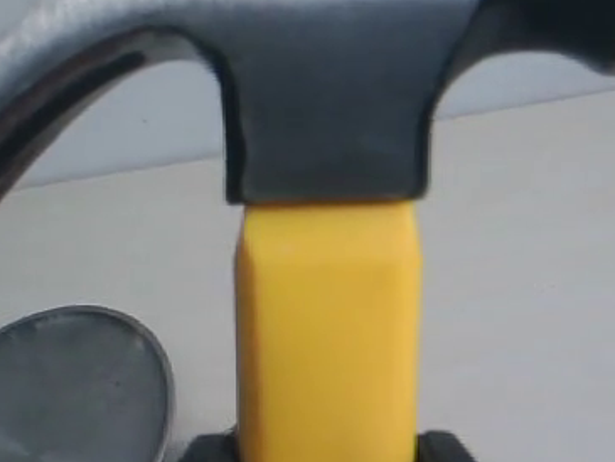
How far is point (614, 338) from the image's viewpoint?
17.42 inches

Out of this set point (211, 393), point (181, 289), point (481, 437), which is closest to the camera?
point (481, 437)

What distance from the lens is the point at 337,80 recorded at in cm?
9.1

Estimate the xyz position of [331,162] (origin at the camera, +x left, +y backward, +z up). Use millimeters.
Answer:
(-3, -94, 8)

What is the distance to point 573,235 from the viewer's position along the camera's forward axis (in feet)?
1.635

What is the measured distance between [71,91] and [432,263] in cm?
43.9

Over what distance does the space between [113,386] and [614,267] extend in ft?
1.051

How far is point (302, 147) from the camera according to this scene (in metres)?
0.094

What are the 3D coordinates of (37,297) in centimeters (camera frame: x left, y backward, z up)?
(20.6, -63.9, -5.1)

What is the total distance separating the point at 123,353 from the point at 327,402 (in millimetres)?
476

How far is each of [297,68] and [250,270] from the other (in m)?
0.023

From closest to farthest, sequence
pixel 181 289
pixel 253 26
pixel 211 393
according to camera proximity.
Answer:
pixel 253 26, pixel 211 393, pixel 181 289

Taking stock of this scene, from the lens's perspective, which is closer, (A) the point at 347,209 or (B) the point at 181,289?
(A) the point at 347,209

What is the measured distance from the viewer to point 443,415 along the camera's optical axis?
0.447 meters

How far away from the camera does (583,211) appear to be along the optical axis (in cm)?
50.8

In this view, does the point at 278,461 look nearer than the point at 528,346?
Yes

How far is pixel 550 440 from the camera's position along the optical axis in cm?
41.7

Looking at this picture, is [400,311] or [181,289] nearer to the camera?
[400,311]

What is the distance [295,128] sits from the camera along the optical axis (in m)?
0.093

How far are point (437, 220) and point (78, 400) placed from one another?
0.265 meters

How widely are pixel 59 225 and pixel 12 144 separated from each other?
61.0 cm

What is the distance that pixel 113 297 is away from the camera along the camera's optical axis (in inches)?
23.88

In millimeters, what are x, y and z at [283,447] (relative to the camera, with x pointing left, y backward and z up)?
(3, -97, -26)
